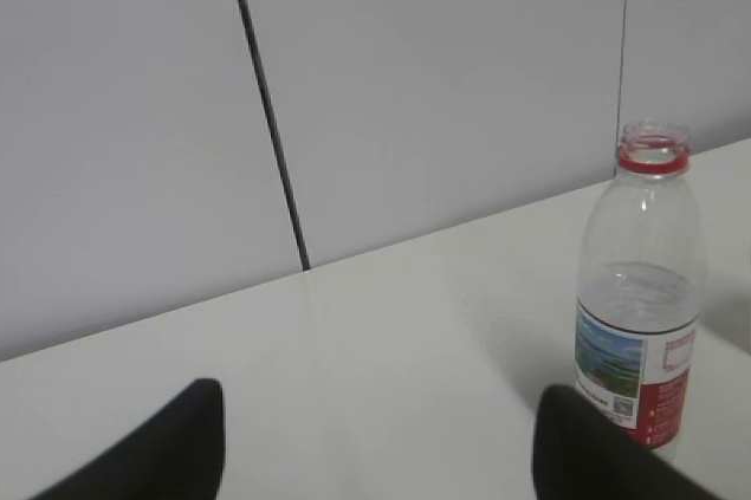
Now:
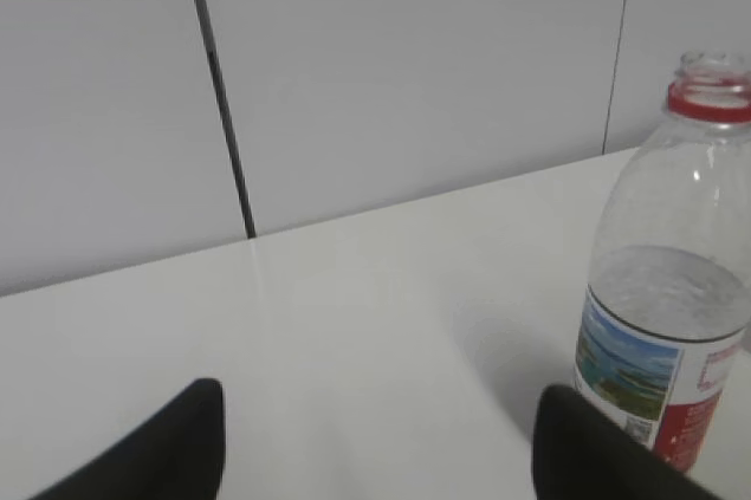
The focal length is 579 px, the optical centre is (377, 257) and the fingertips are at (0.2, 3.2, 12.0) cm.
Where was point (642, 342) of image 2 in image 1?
[617, 336]
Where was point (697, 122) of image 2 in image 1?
[638, 174]
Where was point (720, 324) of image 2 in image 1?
[673, 318]
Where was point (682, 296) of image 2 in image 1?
[644, 299]
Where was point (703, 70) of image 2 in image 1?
[640, 137]
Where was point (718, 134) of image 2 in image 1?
[654, 182]
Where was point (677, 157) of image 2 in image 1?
[628, 199]
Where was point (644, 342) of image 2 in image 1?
[618, 337]
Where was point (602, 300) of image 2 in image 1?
[586, 307]
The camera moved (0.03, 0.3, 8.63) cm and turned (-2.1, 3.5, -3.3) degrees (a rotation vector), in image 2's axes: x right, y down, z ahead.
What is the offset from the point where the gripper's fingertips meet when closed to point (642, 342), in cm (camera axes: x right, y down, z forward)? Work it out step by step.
Match in image 1: (617, 336)
Lens distortion: small
Without the rotation = (617, 336) rotated by (2.1, -3.5, 3.3) degrees = (571, 325)
Parallax in x = 571 - 642 = -71 px
Pixels from centre = 571 - 377 = 194 px
Depth = (focal length * move right - pixels from centre * move ahead) / parallax = (579 * 0.03 - 194 * 8.63) / (-71) = (17.37 - 1674.22) / (-71) = -1656.85 / (-71) = 23.3 cm
Right of the camera = (x - centre x) * depth / focal length = (642 - 377) * 23.3 / 579 = 10.7 cm
Down from the camera = (y - centre y) * depth / focal length = (342 - 257) * 23.3 / 579 = 3.4 cm
From the fingertips = (right, down, depth) - fingertips = (10.7, 3.4, 23.3) - (0.2, 3.2, 12.0) = (10.5, 0.2, 11.3) cm
Between the fingers? no
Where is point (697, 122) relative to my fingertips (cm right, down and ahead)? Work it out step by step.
Match in image 1: (638, 174)
Lens distortion: small
Without the rotation = (638, 174) rotated by (2.1, -3.5, 3.3) degrees = (603, 169)
Parallax in x = 603 - 697 = -94 px
Pixels from centre = 603 - 377 = 226 px
Depth = (focal length * move right - pixels from centre * move ahead) / parallax = (579 * 0.03 - 226 * 8.63) / (-94) = (17.37 - 1950.38) / (-94) = -1933.01 / (-94) = 20.6 cm
Right of the camera: about 11.3 cm
Down from the camera: about -4.7 cm
From the fingertips = (right, down, depth) - fingertips = (11.3, -4.7, 20.6) - (0.2, 3.2, 12.0) = (11.1, -7.9, 8.6) cm
Between the fingers? no
